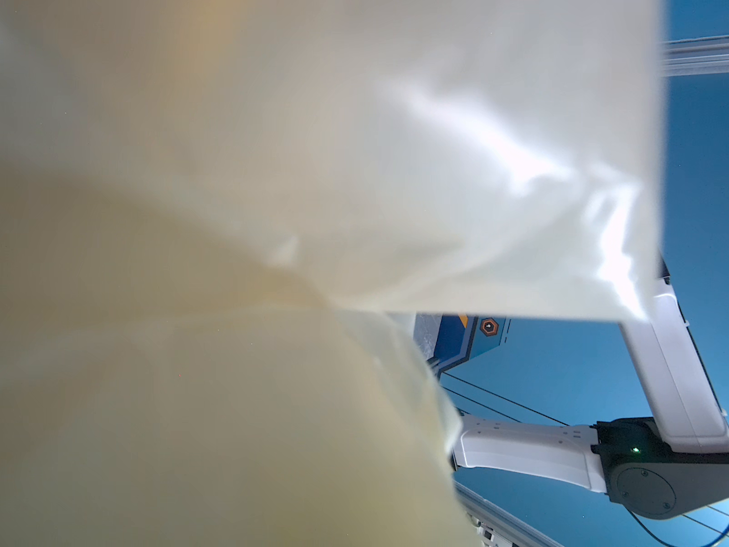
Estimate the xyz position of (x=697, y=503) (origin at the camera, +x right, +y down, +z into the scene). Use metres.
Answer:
(0.341, 0.220, 0.308)

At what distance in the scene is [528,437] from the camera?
1.409 ft

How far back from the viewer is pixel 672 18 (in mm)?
525

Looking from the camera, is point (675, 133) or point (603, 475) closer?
point (603, 475)

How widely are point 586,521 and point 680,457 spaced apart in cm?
56.0

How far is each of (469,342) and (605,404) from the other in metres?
0.308

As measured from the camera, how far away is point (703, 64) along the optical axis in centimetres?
57.0

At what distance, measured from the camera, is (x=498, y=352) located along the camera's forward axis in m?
0.789

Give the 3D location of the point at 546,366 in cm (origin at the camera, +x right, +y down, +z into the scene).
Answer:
(43.8, 21.0, 73.0)

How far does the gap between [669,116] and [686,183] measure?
0.137 meters

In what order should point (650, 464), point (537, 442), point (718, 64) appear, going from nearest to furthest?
point (650, 464) → point (537, 442) → point (718, 64)

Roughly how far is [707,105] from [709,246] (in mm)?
264

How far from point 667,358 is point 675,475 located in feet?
0.361

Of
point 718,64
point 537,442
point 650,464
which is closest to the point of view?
point 650,464

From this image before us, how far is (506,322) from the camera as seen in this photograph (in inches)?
30.83

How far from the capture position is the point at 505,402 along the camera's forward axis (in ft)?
2.543

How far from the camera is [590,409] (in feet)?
2.234

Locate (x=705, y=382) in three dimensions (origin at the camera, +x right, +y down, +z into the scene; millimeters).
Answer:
(357, 106, 313)

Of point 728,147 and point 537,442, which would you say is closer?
point 537,442

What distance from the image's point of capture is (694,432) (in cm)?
31.2

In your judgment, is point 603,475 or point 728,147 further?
point 728,147

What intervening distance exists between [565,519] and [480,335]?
437 millimetres

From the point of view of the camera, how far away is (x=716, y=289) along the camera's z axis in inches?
22.82
